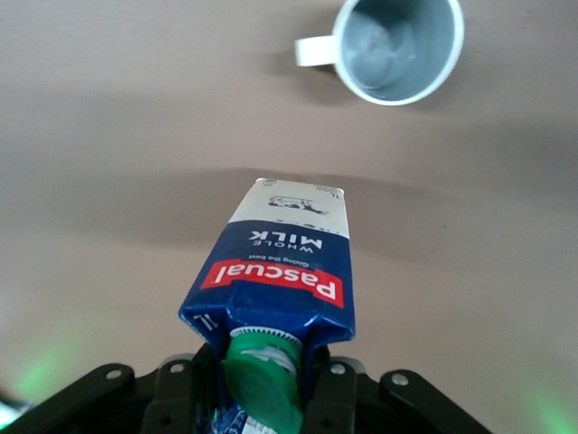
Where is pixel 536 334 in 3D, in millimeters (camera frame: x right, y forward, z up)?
(315, 446, -147)

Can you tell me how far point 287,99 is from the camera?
34.0cm

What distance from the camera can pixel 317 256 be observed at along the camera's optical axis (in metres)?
0.16

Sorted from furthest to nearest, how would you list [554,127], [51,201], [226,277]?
[51,201] > [554,127] > [226,277]

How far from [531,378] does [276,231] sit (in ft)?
1.64

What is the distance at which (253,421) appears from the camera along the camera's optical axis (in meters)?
0.13

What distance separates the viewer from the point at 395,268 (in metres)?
0.41

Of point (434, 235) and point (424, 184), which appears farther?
point (434, 235)

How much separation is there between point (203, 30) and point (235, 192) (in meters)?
0.16

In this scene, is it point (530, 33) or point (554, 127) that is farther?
point (554, 127)

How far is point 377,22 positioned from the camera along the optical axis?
1.005 feet

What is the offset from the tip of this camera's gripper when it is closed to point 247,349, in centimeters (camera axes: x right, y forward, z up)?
(-0.5, -4.4, 1.8)

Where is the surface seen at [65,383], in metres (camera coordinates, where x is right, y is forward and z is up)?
(-0.343, 0.525, -0.246)

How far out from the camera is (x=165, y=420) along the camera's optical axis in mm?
84

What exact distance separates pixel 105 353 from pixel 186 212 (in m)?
0.27

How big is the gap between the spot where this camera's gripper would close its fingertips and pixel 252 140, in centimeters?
24.4

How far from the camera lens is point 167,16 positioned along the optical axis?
31.5 cm

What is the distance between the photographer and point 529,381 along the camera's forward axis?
1.573 feet

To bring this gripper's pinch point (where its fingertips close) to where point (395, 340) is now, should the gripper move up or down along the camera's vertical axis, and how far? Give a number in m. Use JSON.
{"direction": "down", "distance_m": 0.095}

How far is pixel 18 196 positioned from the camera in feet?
1.30

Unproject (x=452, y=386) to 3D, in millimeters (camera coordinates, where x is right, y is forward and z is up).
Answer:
(226, 491, -234)

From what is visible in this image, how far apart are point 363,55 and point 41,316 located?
51.5cm

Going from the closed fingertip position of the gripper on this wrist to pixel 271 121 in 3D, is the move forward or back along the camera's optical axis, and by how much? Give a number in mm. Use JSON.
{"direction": "forward", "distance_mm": 186}

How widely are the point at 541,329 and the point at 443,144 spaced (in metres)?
0.29

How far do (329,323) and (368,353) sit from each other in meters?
0.39

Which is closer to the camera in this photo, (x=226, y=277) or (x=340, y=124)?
(x=226, y=277)

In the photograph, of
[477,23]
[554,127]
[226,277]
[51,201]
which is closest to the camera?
[226,277]
